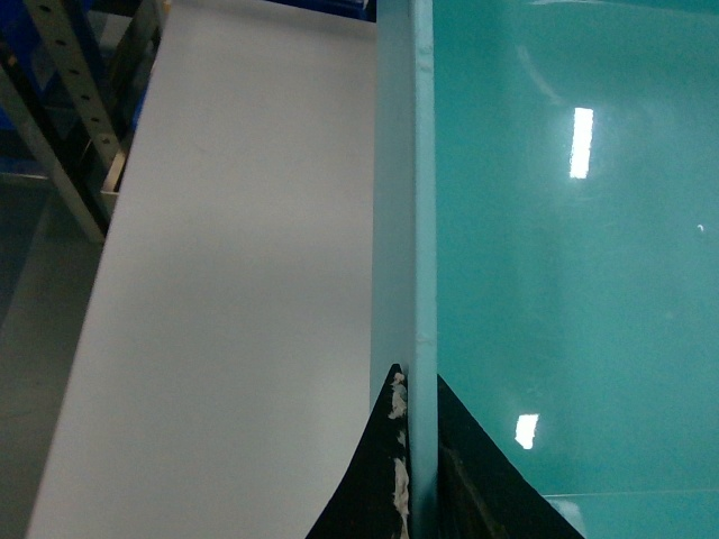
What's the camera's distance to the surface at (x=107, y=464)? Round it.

Around 31 centimeters.

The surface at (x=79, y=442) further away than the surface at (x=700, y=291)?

Yes.

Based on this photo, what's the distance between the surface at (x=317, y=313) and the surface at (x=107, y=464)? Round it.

Around 18 centimeters.

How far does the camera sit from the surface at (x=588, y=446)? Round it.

Around 18 centimeters.

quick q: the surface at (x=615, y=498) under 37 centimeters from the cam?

Yes.

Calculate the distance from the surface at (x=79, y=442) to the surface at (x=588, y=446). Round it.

Around 32 centimeters.

